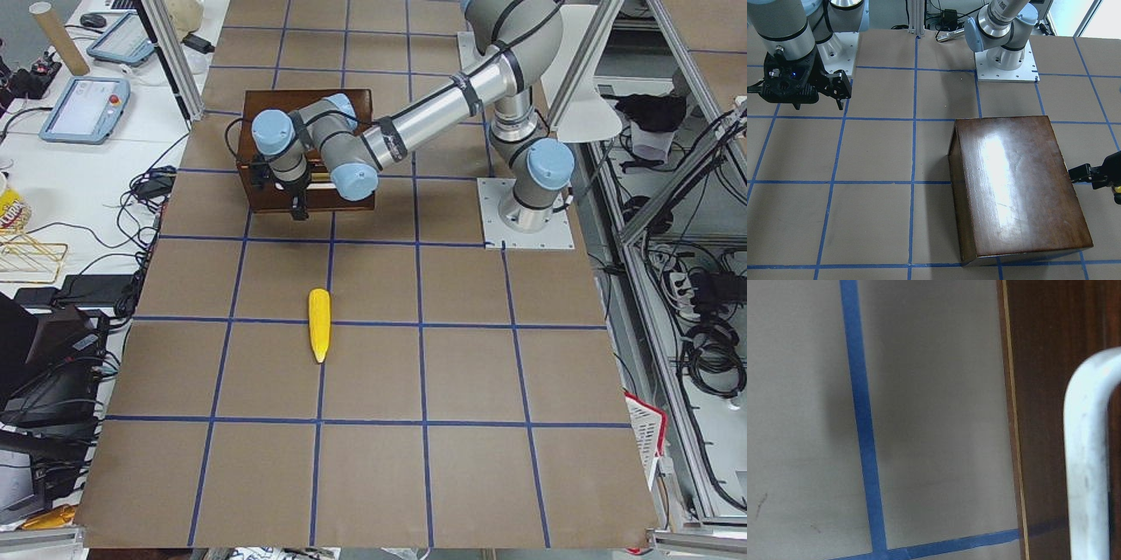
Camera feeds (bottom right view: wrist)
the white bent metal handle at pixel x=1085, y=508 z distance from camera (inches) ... 5.1
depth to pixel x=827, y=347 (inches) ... 10.3
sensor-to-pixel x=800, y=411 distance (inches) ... 10.6
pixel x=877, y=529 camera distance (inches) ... 11.5
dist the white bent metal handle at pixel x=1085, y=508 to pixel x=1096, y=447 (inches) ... 0.8
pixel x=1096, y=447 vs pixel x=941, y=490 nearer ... pixel x=1096, y=447
